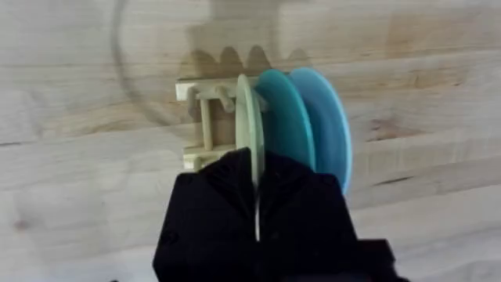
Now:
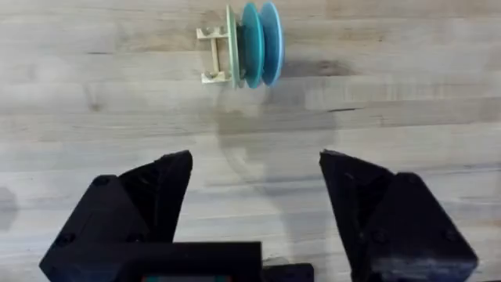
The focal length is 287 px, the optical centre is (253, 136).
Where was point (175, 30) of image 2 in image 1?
[140, 95]
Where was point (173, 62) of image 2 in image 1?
[142, 145]
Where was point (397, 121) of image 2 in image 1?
[457, 185]
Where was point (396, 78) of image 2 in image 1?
[467, 134]
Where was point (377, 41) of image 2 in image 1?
[453, 86]
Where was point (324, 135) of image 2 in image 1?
[364, 214]
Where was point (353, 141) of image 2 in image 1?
[400, 215]
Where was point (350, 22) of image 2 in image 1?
[420, 60]
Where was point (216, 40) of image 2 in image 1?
[210, 103]
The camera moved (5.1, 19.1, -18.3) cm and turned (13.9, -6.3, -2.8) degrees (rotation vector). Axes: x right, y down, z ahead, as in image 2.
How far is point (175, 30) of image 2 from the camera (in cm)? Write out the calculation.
Match in image 1: (140, 95)
Lens distortion: small
Without the rotation = (140, 95) rotated by (-13.9, 6.3, 2.8) degrees = (176, 161)
Shift in y = 161 − 30 = 131 px
Pixels from centre = 161 − 136 = 25 px
Depth = (focal length × move down − pixels from centre × move ahead) ÷ shift = (287 × 19.1 − 25 × (-18.3)) ÷ 131 = (5481.7 − (-457.5)) ÷ 131 = 5939.2 ÷ 131 = 45.3 cm
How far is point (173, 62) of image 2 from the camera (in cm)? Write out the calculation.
Match in image 1: (142, 145)
Lens distortion: small
Without the rotation = (142, 145) rotated by (-13.9, 6.3, 2.8) degrees = (172, 210)
Shift in y = 210 − 62 = 148 px
Pixels from centre = 210 − 136 = 74 px
Depth = (focal length × move down − pixels from centre × move ahead) ÷ shift = (287 × 19.1 − 74 × (-18.3)) ÷ 148 = (5481.7 − (-1354.2)) ÷ 148 = 6835.9 ÷ 148 = 46.2 cm
